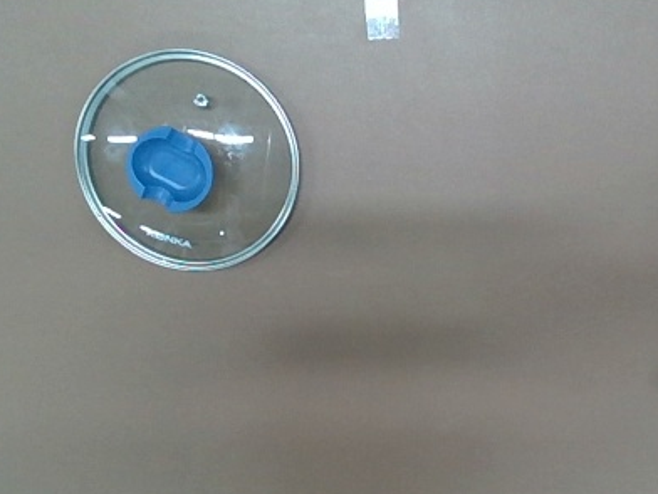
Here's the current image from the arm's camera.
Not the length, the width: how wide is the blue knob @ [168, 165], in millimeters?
59
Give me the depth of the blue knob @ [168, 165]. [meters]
0.46
